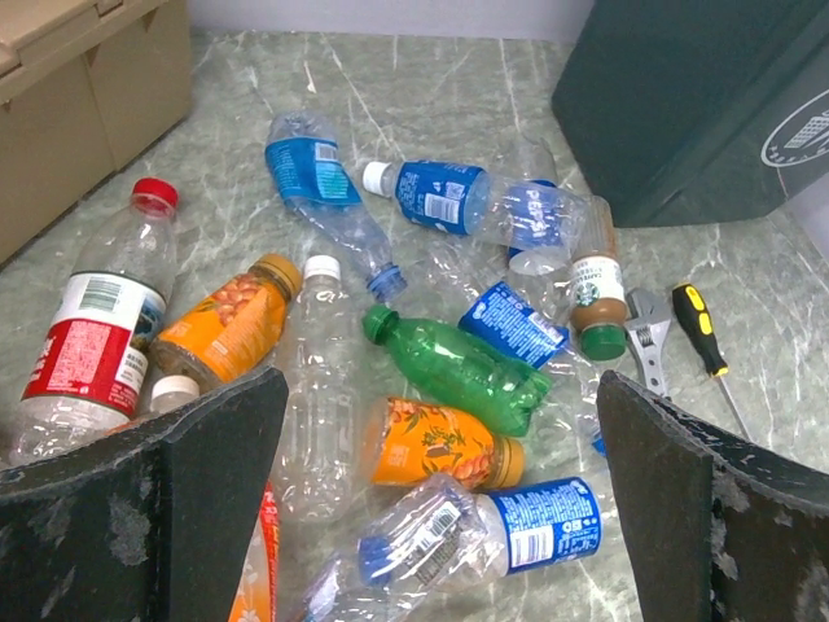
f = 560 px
What is the lateral distance, with direction, from the gripper tips to the blue label at <549, 511>?
=> Right: 6.7 centimetres.
How far should you strafe to line up with the orange label at <438, 441>?
=> Left: 1.1 centimetres.
What is the projected distance from the fingertips to the orange label at <438, 441> along the approach direction?
=> Approx. 9.6 centimetres.
Relative to my gripper, is the bottle at <80, 394> on the left or the right?
=> Left.
Would the blue label at <549, 511> remain out ahead of the end effector after it moves 3 centimetres forward? Reply YES or NO.
=> YES.
